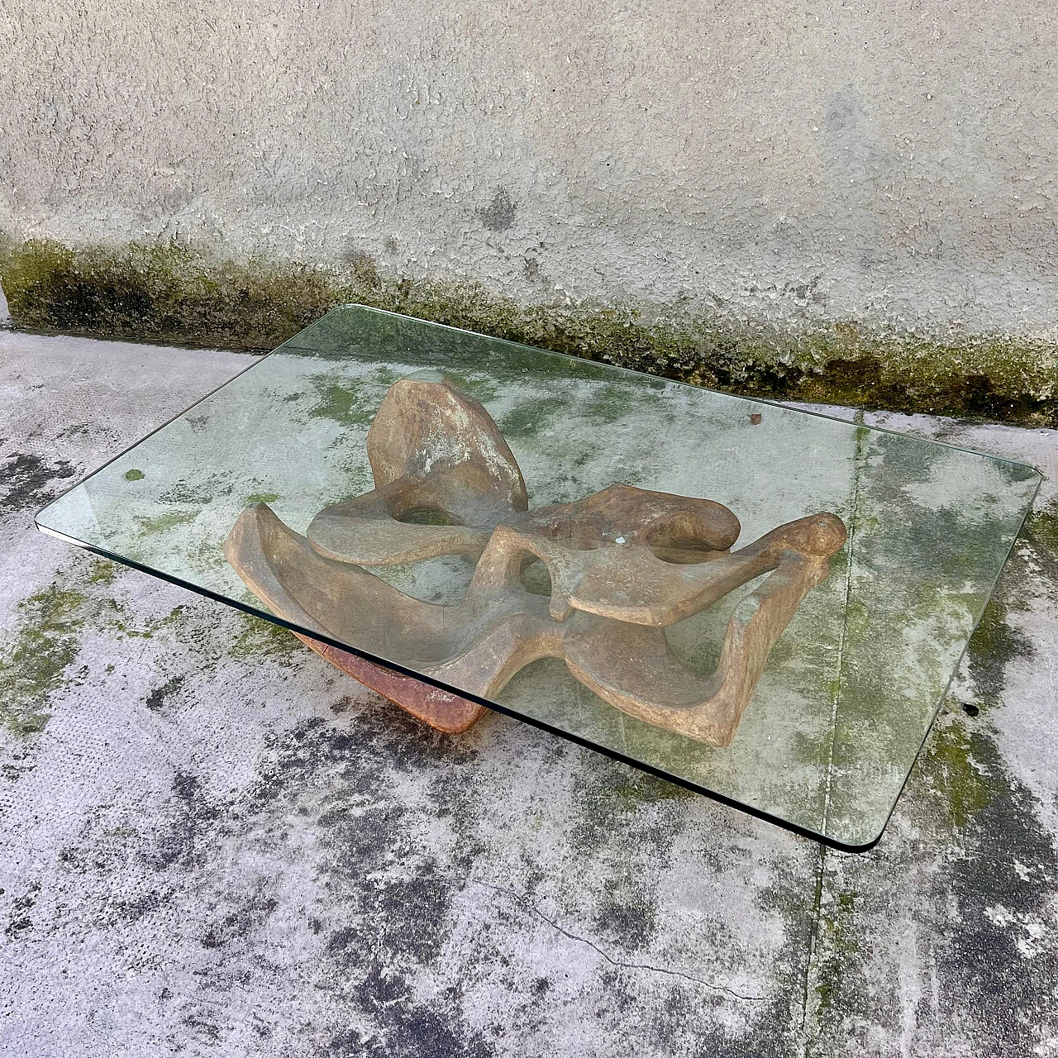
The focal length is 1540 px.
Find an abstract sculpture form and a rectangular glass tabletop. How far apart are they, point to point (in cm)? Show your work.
Abstract sculpture form: pixel (499, 616), depth ≈ 211.7 cm
Rectangular glass tabletop: pixel (585, 550), depth ≈ 219.5 cm
Gap in the image plane ≈ 15.0 cm
Depth gap = 219.5 − 211.7 = 7.8 cm
Total distance = √(gap in the image plane² + depth gap²) = √(15.0² + 7.8²) = 16.9 cm
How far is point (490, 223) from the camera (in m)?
3.07
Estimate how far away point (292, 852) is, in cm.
215.5
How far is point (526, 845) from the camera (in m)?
2.14
